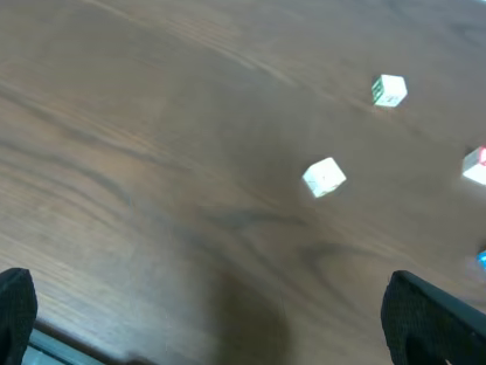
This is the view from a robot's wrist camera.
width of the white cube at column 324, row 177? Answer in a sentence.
The real-world width of the white cube at column 324, row 177 is close to 3.7 cm.
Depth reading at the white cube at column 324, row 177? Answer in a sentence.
The white cube at column 324, row 177 sits 42.3 cm from the camera.
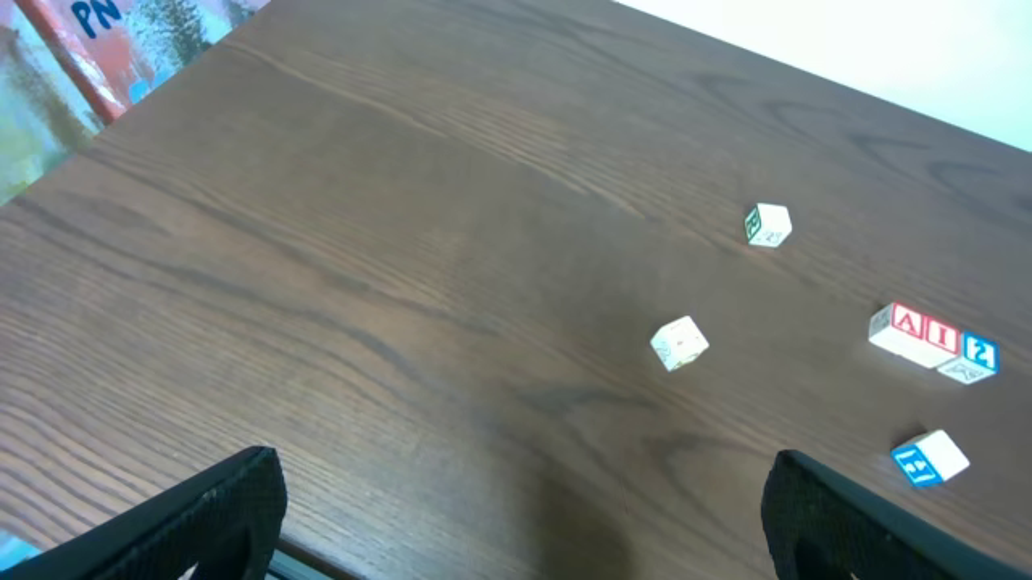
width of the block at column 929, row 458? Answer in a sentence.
The real-world width of the block at column 929, row 458 is close to 4.2 cm.
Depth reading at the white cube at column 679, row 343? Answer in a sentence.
The white cube at column 679, row 343 sits 42.5 cm from the camera.
